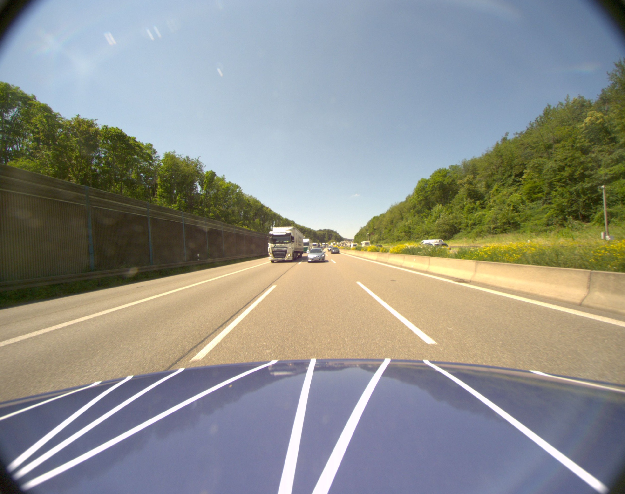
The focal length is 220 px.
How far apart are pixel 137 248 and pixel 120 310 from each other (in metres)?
9.69

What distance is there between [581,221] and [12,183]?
53570 millimetres

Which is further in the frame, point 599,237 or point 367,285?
point 599,237

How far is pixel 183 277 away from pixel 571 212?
161 ft

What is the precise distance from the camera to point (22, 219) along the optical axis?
867 cm

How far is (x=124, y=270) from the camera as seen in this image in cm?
1230

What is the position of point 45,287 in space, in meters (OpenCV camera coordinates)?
(-9.91, 1.39, 8.09)

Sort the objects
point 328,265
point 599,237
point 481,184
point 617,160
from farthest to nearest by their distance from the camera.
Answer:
1. point 481,184
2. point 617,160
3. point 599,237
4. point 328,265

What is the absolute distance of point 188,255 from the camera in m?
19.5

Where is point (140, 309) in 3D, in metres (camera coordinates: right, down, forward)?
(-5.13, 1.77, 6.50)

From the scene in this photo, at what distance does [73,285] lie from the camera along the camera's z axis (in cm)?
955

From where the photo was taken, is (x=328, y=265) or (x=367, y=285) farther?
(x=328, y=265)

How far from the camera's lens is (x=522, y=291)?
6.35 meters

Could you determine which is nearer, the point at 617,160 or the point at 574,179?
the point at 617,160

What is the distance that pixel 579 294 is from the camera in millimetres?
5083

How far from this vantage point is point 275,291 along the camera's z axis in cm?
847

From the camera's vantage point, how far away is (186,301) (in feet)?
23.8

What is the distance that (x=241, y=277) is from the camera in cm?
1278

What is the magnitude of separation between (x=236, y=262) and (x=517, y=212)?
4810cm

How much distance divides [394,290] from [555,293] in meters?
4.00

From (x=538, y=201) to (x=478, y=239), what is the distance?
421 inches

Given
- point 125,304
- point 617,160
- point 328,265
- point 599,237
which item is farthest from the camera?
point 617,160

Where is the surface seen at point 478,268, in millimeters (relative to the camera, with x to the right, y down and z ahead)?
(6216, 717, 8296)
